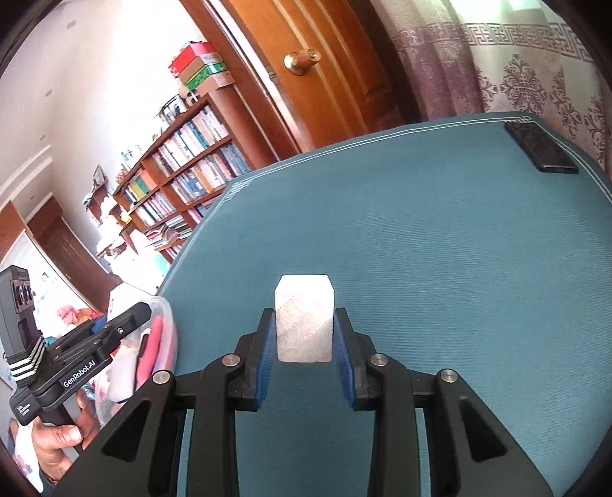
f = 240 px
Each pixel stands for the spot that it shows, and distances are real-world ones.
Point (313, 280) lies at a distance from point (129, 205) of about 2423 mm.
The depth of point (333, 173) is 366 mm.
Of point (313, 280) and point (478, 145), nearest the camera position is point (313, 280).
